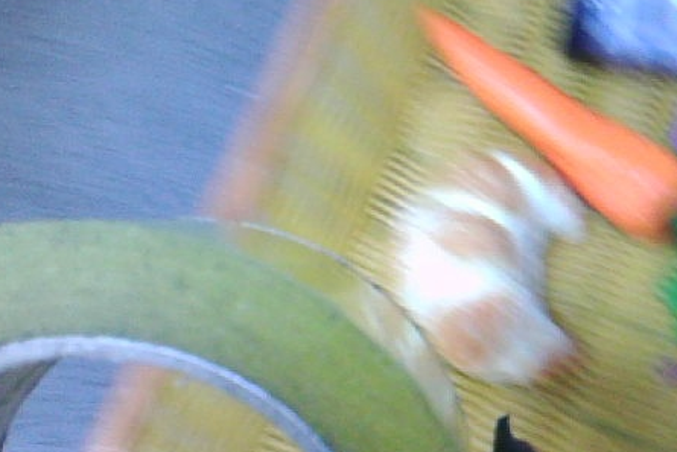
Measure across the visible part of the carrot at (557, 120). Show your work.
True span ≈ 15.1 cm
Edge pixels: (419, 12), (676, 214)
Span in the image = √((676 − 419)² + (214 − 12)²) = 327 px
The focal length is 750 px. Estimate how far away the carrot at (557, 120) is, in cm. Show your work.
Depth = focal length × true span / span in the image = 750 × 15.1 / 327 = 34.6 cm
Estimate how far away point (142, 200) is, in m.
0.37
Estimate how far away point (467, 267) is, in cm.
30.9
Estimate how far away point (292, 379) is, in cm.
9.6
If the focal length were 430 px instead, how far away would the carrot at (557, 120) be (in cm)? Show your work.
Depth = focal length × true span / span in the image = 430 × 15.1 / 327 = 19.9 cm
